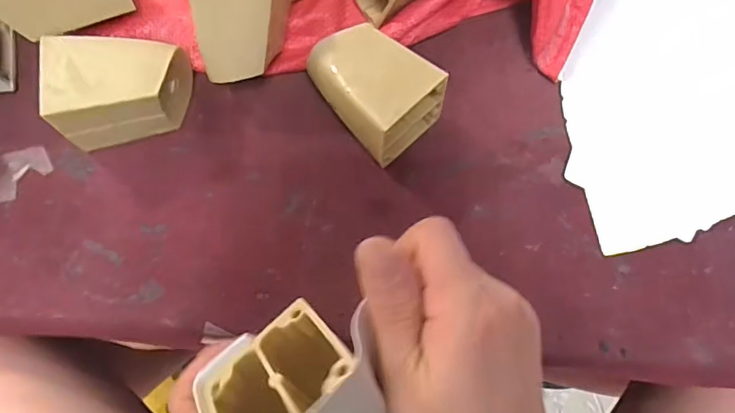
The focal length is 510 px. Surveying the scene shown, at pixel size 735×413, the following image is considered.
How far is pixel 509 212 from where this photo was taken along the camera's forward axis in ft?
1.097

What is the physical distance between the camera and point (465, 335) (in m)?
0.183

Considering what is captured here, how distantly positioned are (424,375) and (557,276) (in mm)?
169

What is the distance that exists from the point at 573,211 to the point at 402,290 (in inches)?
7.58

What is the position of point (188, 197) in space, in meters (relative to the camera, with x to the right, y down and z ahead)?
(-0.116, -0.006, 0.331)

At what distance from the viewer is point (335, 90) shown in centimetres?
31.3

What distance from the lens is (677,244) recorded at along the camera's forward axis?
32.9 centimetres

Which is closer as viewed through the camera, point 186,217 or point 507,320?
point 507,320

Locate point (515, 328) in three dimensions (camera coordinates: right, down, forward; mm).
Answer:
(57, 48, 198)

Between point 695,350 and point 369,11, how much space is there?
0.306 metres

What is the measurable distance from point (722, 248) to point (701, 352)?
6.8 cm

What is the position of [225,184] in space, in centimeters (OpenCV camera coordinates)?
(-9.3, -1.5, 33.4)

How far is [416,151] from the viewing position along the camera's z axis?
1.130ft

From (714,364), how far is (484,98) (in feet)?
0.724

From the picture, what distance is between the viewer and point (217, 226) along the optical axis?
1.073 ft

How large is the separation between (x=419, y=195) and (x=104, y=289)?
207 millimetres

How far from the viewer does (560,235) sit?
332 millimetres

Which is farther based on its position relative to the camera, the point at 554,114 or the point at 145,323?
the point at 554,114

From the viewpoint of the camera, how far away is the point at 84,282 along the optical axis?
1.042ft

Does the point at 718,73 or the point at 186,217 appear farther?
the point at 718,73

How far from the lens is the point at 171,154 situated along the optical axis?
33.8cm

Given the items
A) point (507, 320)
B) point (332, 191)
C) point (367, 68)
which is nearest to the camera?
point (507, 320)

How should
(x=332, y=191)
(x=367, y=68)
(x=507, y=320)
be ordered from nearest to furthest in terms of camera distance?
1. (x=507, y=320)
2. (x=367, y=68)
3. (x=332, y=191)
